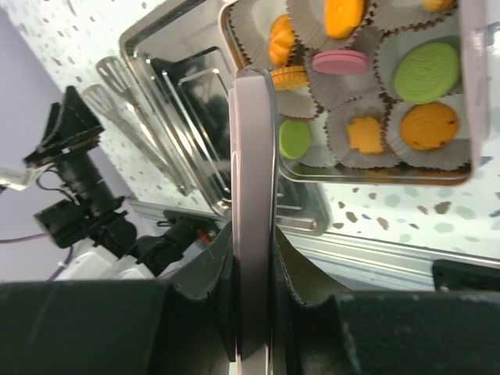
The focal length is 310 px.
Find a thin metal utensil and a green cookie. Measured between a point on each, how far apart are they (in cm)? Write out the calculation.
Thin metal utensil: pixel (110, 68), depth ~ 48.2 cm
Green cookie: pixel (427, 73), depth ~ 21.8 cm
Gap in the image plane ~ 37.1 cm
Depth gap = 48.2 - 21.8 = 26.4 cm
Distance = sqrt(gap in the image plane**2 + depth gap**2) = sqrt(37.1**2 + 26.4**2) = 45.5 cm
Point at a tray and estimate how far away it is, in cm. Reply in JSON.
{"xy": [471, 13], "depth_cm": 18.6}
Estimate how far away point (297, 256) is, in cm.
9.9
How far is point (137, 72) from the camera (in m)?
0.467
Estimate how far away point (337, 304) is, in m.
0.033
